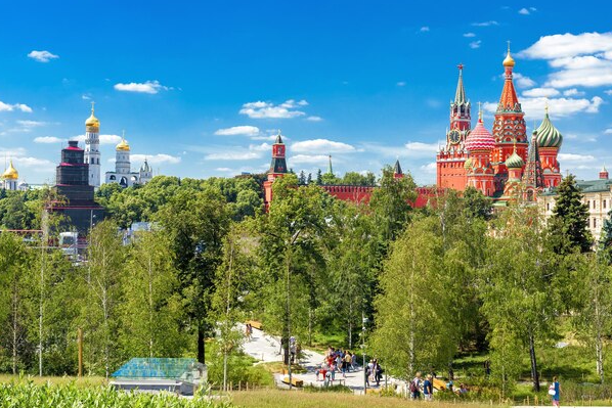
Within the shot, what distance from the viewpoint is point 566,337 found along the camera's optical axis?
4355 centimetres

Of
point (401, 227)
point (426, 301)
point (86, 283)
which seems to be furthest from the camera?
point (401, 227)

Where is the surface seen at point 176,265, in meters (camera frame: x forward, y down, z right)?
(36.28, 3.17, -6.67)

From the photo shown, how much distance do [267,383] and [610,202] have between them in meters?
54.3

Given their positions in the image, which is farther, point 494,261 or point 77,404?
point 494,261

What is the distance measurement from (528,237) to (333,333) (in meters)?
20.5

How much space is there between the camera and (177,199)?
3711 centimetres

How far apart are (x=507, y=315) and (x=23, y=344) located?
79.5 ft

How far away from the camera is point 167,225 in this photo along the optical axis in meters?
36.4

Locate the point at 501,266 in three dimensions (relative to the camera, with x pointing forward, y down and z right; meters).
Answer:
(34.11, 3.03, 9.51)

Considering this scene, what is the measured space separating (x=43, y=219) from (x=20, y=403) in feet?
49.3

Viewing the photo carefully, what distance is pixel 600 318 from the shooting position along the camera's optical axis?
3532 centimetres

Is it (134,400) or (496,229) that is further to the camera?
(496,229)

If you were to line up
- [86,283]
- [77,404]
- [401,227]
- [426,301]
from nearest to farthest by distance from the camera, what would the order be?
[77,404], [426,301], [86,283], [401,227]

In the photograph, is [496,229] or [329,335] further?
[329,335]

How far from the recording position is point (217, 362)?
32.7 m

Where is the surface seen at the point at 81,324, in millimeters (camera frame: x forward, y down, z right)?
(33928, 5818, -10820)

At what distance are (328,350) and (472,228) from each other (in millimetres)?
12351

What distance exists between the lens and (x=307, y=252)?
3979cm

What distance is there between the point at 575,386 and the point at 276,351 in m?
18.6

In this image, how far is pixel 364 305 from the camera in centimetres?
4420

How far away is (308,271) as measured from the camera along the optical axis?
134 ft

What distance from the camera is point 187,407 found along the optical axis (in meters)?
18.0
